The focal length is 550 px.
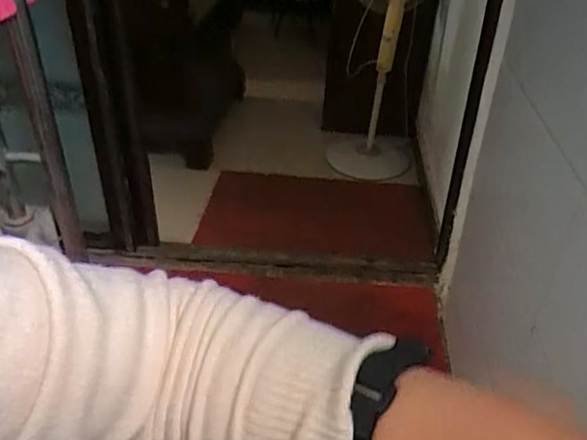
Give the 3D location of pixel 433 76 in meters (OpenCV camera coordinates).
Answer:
(0.732, -0.748, 2.789)

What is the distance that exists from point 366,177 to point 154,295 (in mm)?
2405

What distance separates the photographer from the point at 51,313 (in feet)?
0.797

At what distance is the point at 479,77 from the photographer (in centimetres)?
167.5

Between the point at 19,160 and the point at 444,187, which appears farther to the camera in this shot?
the point at 444,187

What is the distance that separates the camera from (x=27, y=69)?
5.163ft

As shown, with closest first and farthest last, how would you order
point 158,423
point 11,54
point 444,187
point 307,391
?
point 307,391, point 158,423, point 11,54, point 444,187

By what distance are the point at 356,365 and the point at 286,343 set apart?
39 mm

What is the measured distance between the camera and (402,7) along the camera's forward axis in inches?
93.84

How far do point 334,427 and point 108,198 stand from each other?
76.00 inches

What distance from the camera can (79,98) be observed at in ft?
6.088

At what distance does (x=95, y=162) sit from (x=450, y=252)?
1.247 meters

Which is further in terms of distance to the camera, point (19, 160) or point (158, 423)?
point (19, 160)

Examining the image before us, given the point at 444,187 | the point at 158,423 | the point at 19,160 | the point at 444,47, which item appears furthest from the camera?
the point at 444,47

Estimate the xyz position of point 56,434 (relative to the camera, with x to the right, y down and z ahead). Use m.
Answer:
(-0.095, 0.088, 0.244)

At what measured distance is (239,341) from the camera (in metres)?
0.277

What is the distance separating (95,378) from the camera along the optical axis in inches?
9.82

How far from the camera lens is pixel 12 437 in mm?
235

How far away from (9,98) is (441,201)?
1631 millimetres

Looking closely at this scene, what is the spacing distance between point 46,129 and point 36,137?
51 mm

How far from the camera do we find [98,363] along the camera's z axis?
0.251m

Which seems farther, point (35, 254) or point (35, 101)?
point (35, 101)

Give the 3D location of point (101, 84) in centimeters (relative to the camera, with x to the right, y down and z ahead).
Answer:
(-61.3, -43.9, 185.2)
